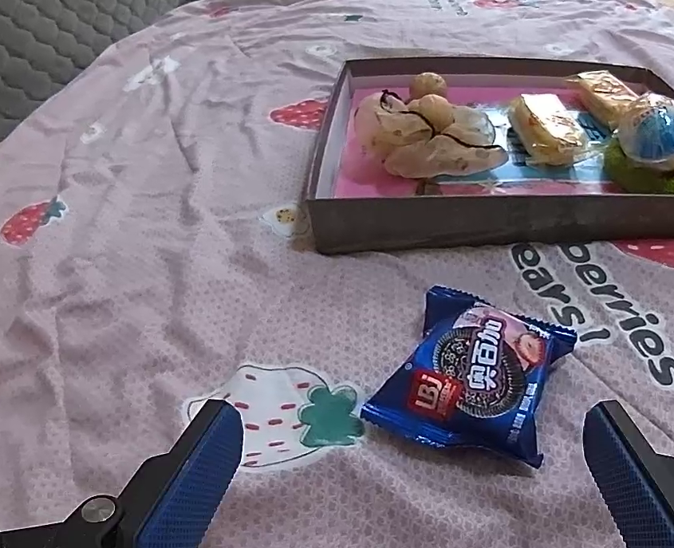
Q: distance from camera to the spot at pixel (656, 300) (m)?
A: 0.221 meters
Q: At what distance from the camera does the spot at pixel (212, 254) appear (m)?
A: 0.286 meters
Q: How far into the scene is the spot at pixel (512, 433), counting from the camera (m)?
A: 0.165 meters
Q: Does the spot at pixel (345, 433) sit beyond the 0.09 meters mark from the camera?
A: yes
Q: Along the viewing direction, how far away is the spot at pixel (290, 427) (m)?
A: 0.198 meters
